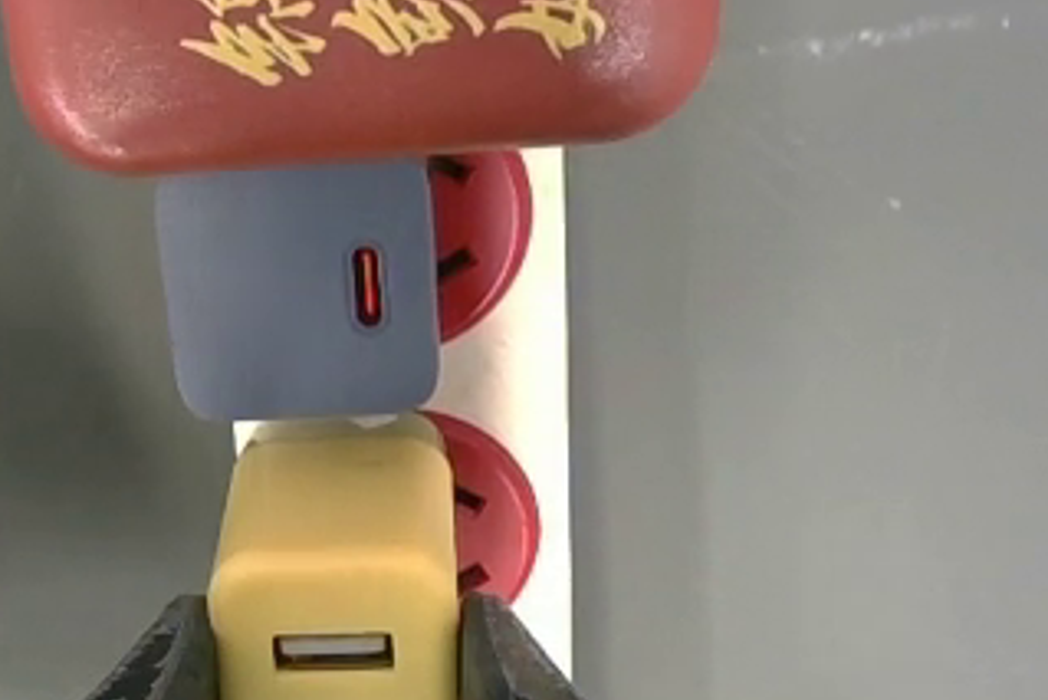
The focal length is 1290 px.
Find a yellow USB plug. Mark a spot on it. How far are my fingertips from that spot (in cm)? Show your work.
Where the fingertips would meet: at (345, 620), depth ≈ 14.9 cm
Yellow USB plug: at (336, 557), depth ≈ 13.0 cm
Forward = object depth − fingertip depth = 13.0 − 14.9 = -1.9 cm
Right of the fingertips ≈ 0.0 cm
Down from the fingertips ≈ -0.9 cm
Straight-line distance = √(forward² + right² + down²) = √((-1.9)² + 0.0² + (-0.9)²) = 2.1 cm
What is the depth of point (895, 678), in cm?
22.6
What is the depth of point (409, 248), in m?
0.135
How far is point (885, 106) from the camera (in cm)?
18.6
